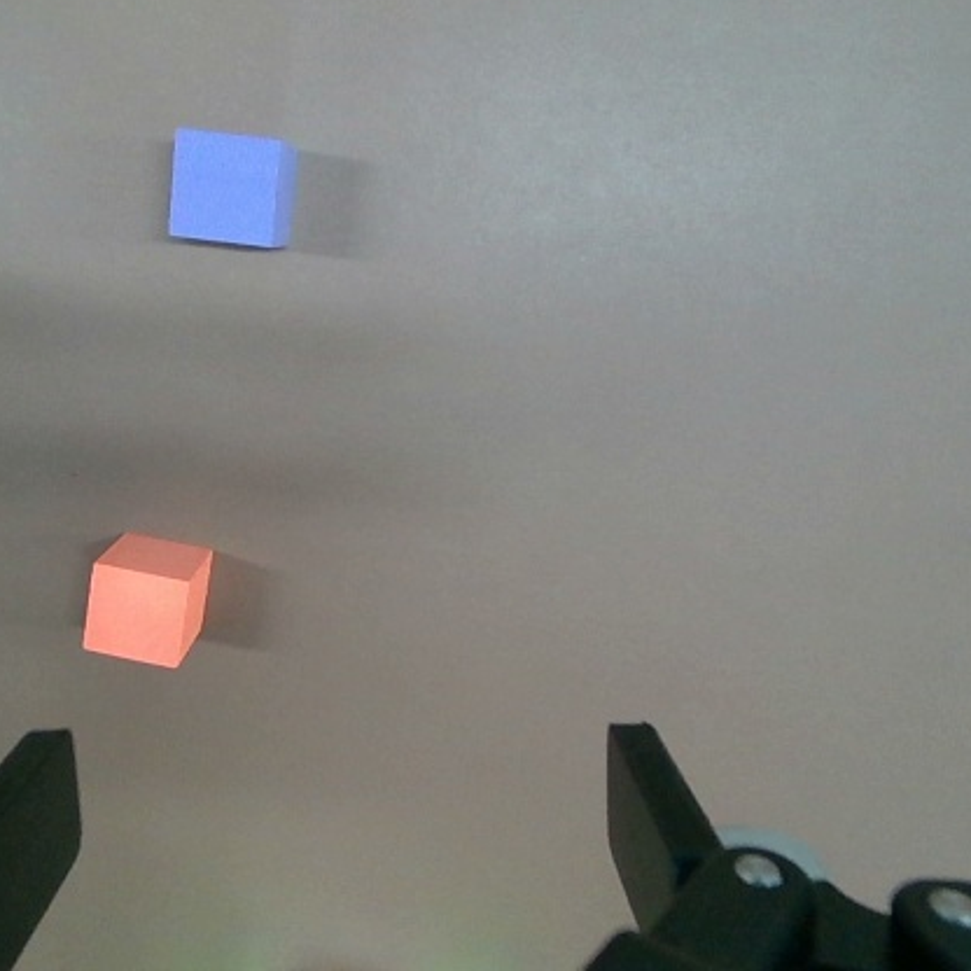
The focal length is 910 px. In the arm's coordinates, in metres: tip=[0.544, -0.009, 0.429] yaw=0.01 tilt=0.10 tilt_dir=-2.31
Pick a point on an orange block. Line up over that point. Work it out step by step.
Orange block: at (145, 598)
Where the gripper would land: (424, 382)
Gap right in the picture ≈ -0.172 m
Gap up in the picture ≈ -0.128 m
Picture right, in the arm's axes = (cos(yaw), sin(yaw)) = (cos(0.01), sin(0.01)) = (1.000, 0.010)
Picture up, in the arm's axes = (-sin(yaw), cos(yaw)) = (-0.010, 1.000)
Move = gap right × picture right + gap up × picture up = -0.172 × (1.000, 0.010) + (-0.128) × (-0.010, 1.000) = (-0.171, -0.130) m
Target = tip + move = (0.544, -0.009) + (-0.171, -0.130) = (0.373, -0.139) m
Length of the move = √((-0.171)² + (-0.130)²) = 0.215 m
Lined up already (within 0.02 m)? 0.215 ≥ 0.02, so no
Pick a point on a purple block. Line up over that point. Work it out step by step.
Purple block: at (229, 190)
Where the gripper would land: (424, 382)
Gap right in the picture ≈ -0.107 m
Gap up in the picture ≈ 0.119 m
Picture right, in the arm's axes = (cos(yaw), sin(yaw)) = (cos(0.01), sin(0.01)) = (1.000, 0.010)
Picture up, in the arm's axes = (-sin(yaw), cos(yaw)) = (-0.010, 1.000)
Move = gap right × picture right + gap up × picture up = -0.107 × (1.000, 0.010) + 0.119 × (-0.010, 1.000) = (-0.108, 0.118) m
Target = tip + move = (0.544, -0.009) + (-0.108, 0.118) = (0.436, 0.109) m
Length of the move = √((-0.108)² + 0.118²) = 0.160 m
Lined up already (within 0.02 m)? 0.160 ≥ 0.02, so no
